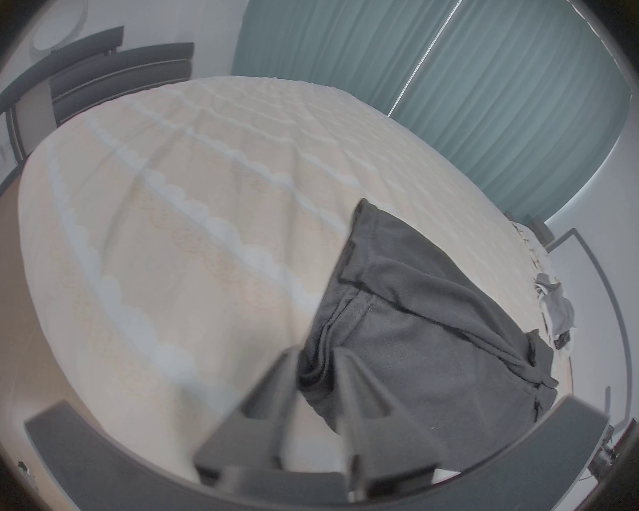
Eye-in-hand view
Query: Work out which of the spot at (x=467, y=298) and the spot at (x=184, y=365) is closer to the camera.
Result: The spot at (x=184, y=365).
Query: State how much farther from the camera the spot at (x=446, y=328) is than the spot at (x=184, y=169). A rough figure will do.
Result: 3cm.
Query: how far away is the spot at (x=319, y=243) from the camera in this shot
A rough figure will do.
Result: 14cm.
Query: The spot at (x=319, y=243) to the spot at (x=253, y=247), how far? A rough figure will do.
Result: 5cm.
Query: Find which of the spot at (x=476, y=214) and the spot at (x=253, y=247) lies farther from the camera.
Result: The spot at (x=476, y=214).
